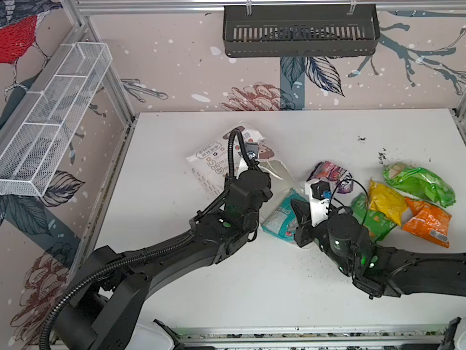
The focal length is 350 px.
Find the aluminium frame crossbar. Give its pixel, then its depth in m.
(83, 1), 0.937 m
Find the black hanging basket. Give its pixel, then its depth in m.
(267, 34), 1.070 m
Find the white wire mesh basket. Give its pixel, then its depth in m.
(53, 111), 0.811 m
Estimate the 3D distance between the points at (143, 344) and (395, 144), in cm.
90.4
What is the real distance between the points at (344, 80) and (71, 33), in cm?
81.5
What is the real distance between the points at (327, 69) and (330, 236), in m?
0.675
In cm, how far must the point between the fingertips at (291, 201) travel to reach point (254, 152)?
16.3
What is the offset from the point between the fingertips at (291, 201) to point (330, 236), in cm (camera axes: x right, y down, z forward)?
6.3, 3.0, -19.1
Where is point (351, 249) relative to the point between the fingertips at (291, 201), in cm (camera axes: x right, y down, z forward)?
9.9, 5.3, -18.9
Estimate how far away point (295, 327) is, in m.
0.813
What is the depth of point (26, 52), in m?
0.794
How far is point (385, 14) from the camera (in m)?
0.998
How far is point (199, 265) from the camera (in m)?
0.580
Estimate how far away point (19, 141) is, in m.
0.707
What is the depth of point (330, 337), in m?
0.804
